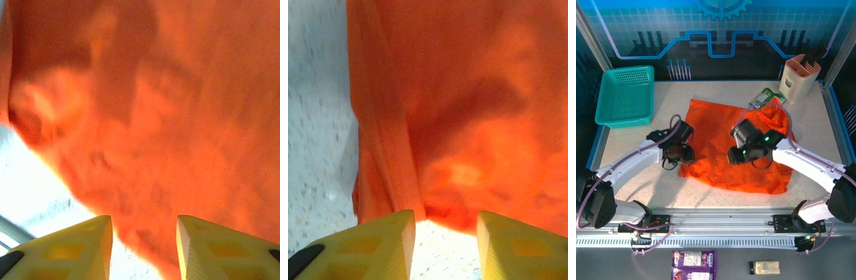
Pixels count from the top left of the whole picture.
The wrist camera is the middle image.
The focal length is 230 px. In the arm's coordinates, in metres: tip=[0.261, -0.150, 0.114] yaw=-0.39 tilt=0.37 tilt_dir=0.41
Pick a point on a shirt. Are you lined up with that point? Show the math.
Shirt: pixel (489, 88)
Going straight down, the gripper lands at: (419, 167)
Error right in the image ≈ 0.055 m
Error up in the image ≈ 0.055 m
Image right, in the arm's axes = (cos(yaw), sin(yaw)) = (cos(-0.39), sin(-0.39)) = (0.925, -0.380)
Image up, in the arm's axes = (-sin(yaw), cos(yaw)) = (0.380, 0.925)
Move = error right × image right + error up × image up = 0.055 × (0.925, -0.380) + 0.055 × (0.380, 0.925) = (0.072, 0.030) m
Target = tip + move = (0.261, -0.150) + (0.072, 0.030) = (0.333, -0.120) m
Distance to move = √(0.072² + 0.030²) = 0.078 m
Lined up (within 0.02 m)? 0.078 ≥ 0.02, so no
